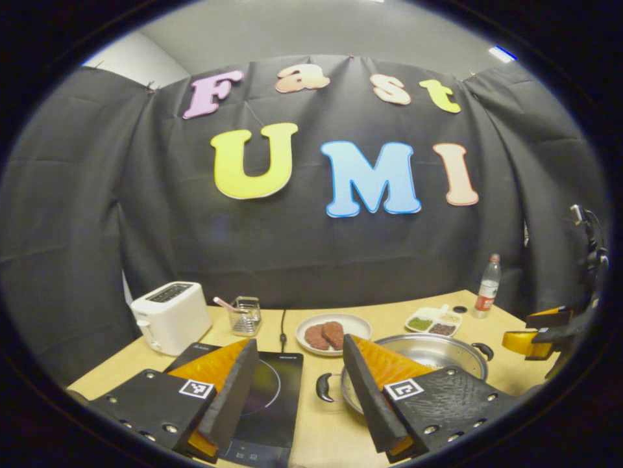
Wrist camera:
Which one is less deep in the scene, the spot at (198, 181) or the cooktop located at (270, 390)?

cooktop located at (270, 390)

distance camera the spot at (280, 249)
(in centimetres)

74.4

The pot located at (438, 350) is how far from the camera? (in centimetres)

33.3

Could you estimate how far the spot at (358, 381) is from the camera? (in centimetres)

9.2

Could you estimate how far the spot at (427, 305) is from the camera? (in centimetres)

64.7

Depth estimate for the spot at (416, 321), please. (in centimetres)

52.3

